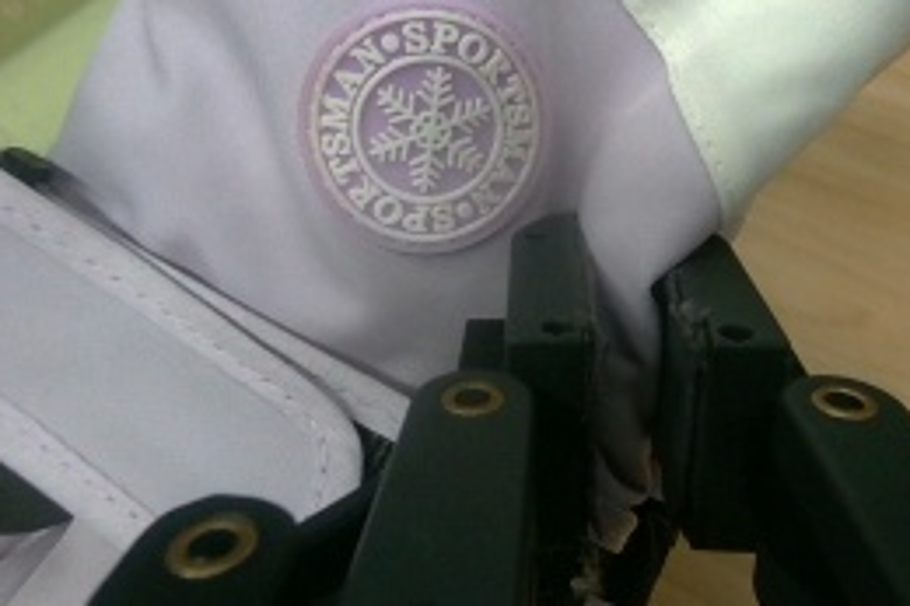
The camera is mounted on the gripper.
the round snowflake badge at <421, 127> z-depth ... 4 in
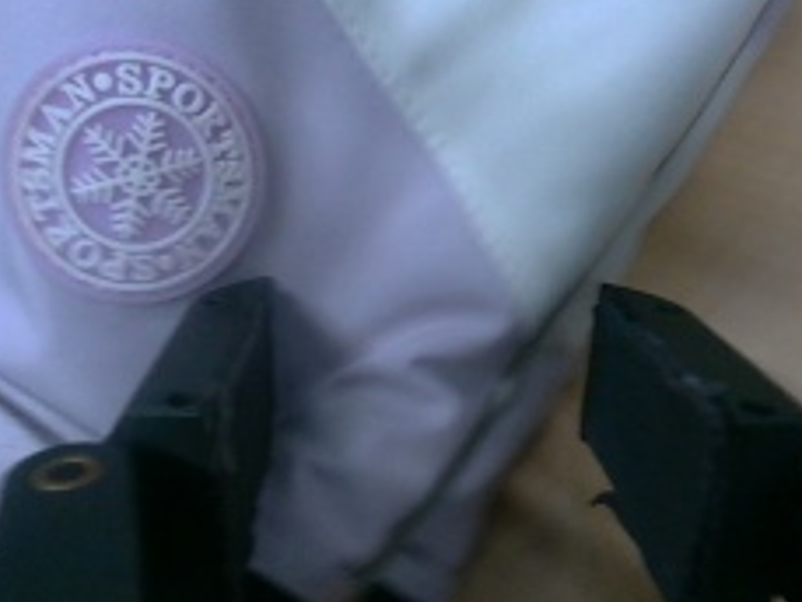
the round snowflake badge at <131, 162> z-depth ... 4 in
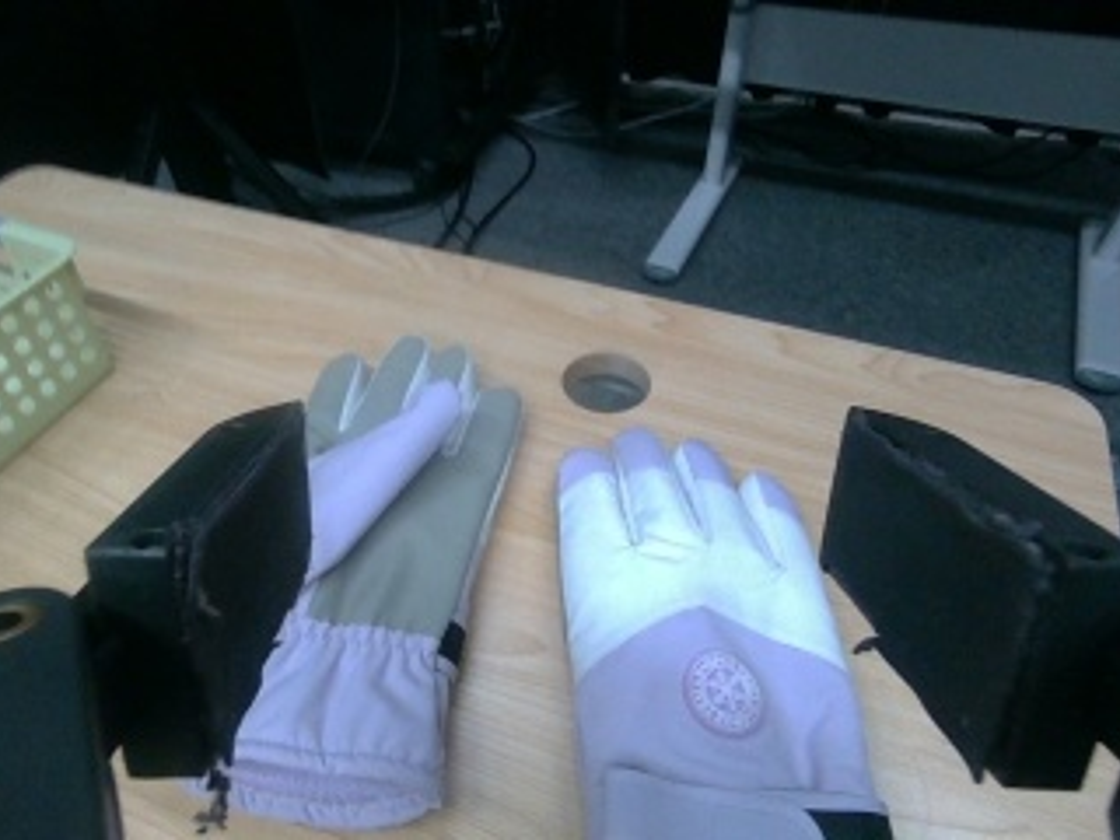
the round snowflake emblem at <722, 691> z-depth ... 10 in
